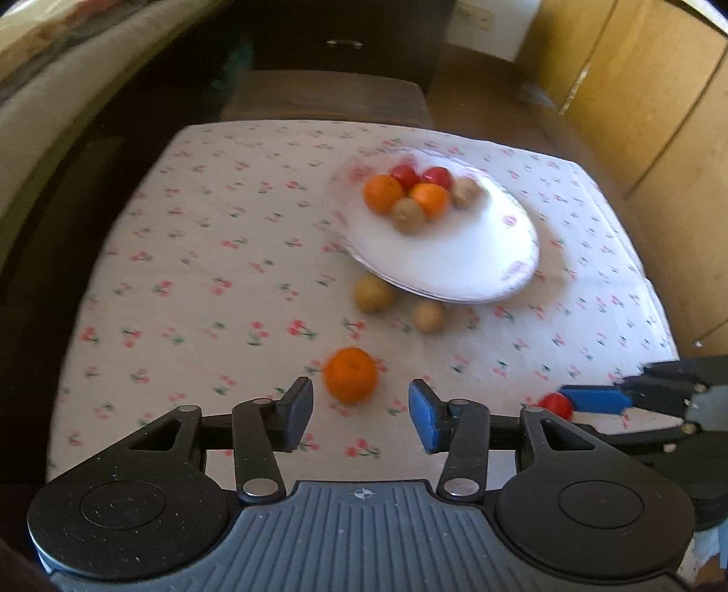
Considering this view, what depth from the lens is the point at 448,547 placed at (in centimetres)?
4.4

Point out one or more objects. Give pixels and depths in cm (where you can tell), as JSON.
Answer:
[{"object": "loose orange", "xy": [351, 375], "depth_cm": 19.3}, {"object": "wooden cupboard", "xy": [660, 91]}]

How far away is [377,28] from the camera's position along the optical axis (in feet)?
2.272

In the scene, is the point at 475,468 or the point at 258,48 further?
the point at 258,48

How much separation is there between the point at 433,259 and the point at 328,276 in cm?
8.7

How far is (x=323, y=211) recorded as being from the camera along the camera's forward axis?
29.2cm

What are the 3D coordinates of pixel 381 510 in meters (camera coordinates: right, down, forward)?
(0.003, 0.037, 0.055)

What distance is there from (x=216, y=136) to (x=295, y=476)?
1.204 ft

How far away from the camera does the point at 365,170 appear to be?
0.296 m

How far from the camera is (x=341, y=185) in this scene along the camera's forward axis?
27.5 cm

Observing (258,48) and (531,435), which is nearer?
(531,435)

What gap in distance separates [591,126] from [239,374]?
1.113 meters

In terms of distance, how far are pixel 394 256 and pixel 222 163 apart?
208mm

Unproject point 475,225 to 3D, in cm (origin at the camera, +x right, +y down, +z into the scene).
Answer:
(10.6, -7.8, 30.2)

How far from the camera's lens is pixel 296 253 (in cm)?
26.1

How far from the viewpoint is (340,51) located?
0.752 meters

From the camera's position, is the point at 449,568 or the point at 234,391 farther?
the point at 234,391

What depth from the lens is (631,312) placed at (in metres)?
0.288
